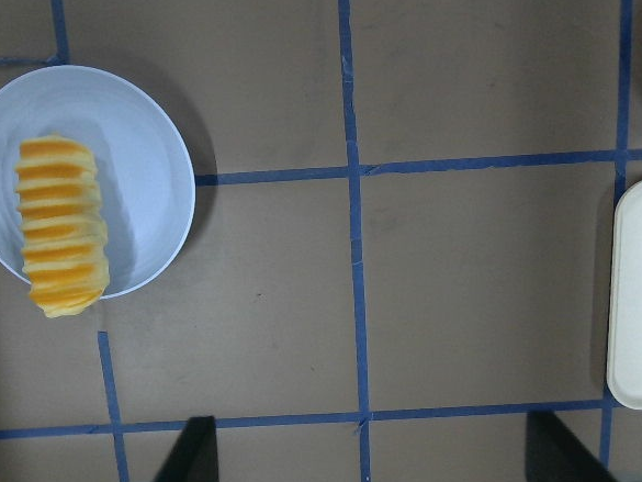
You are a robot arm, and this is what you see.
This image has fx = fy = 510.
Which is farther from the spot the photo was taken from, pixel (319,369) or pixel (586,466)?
Pixel (319,369).

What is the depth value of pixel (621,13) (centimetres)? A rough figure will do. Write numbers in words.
Forty-two centimetres.

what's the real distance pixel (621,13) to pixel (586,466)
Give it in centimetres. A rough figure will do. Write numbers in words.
Forty-four centimetres.

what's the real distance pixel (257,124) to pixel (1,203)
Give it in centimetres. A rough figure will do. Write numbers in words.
Twenty-four centimetres.

